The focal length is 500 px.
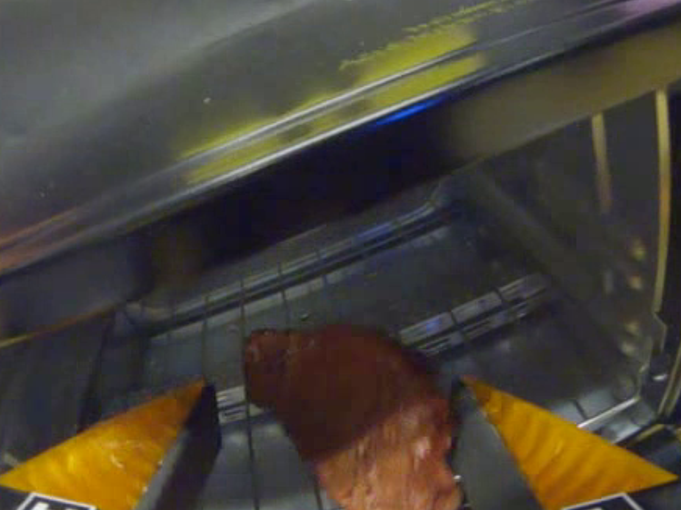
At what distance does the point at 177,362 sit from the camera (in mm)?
246

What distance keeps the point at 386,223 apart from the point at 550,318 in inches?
5.05

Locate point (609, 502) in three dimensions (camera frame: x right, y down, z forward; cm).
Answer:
(5.1, 5.7, 7.5)

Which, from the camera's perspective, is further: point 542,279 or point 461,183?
point 461,183

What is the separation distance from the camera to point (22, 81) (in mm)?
380

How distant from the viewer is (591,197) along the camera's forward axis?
156mm

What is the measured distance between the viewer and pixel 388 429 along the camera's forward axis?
0.470 feet

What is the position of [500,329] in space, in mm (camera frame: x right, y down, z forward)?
(67, 37, 202)

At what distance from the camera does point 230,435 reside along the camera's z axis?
0.647ft

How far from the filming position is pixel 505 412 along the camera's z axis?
0.128m

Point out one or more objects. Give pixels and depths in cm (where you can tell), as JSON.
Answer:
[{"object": "toaster oven", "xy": [420, 219], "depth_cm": 29.0}, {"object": "meat", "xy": [358, 429]}]

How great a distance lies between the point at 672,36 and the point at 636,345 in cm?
13.3

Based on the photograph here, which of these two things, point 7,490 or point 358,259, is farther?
point 358,259

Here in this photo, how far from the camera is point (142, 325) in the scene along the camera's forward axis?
0.910 ft

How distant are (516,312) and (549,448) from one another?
10.4cm

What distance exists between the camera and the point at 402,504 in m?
0.132

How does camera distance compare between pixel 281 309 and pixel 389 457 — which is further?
pixel 281 309

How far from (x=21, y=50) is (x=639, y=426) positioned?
54.9 cm
